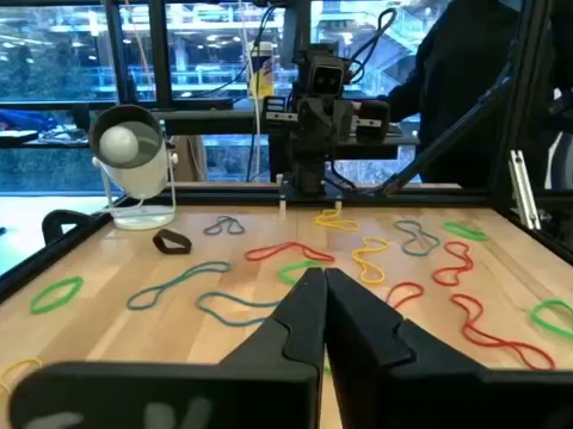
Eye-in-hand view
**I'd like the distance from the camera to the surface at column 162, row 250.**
56.0 cm

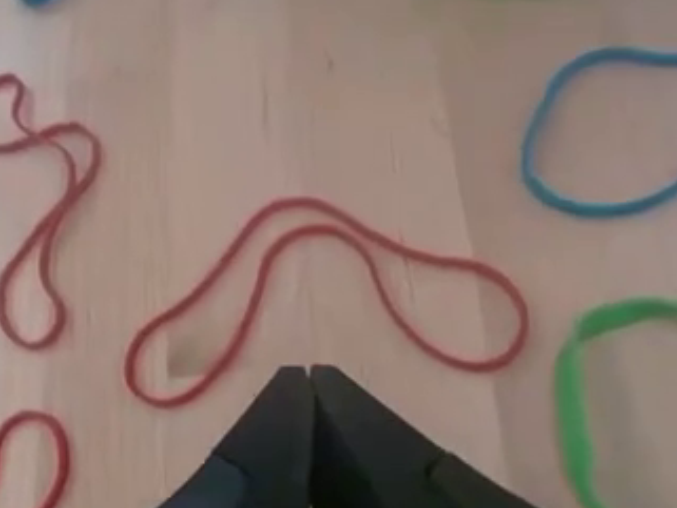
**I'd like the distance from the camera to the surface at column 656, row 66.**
21.2 cm

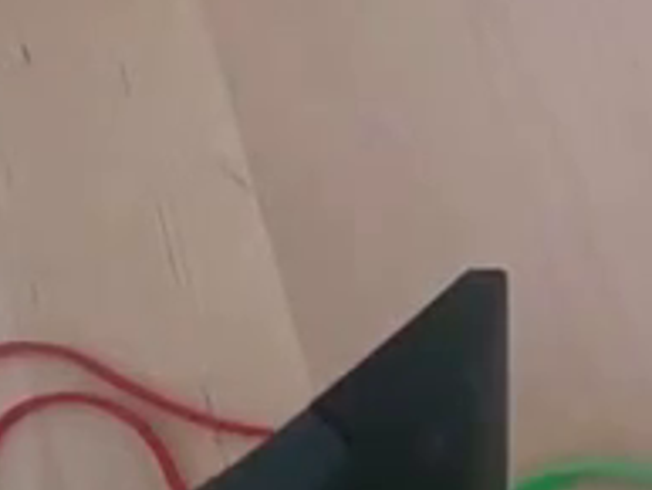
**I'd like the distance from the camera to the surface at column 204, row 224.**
20.6 cm

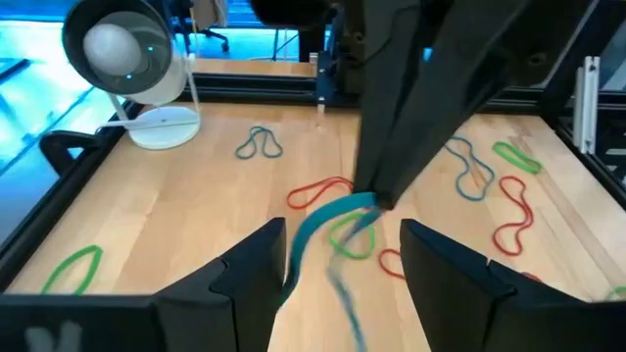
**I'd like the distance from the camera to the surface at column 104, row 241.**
35.1 cm

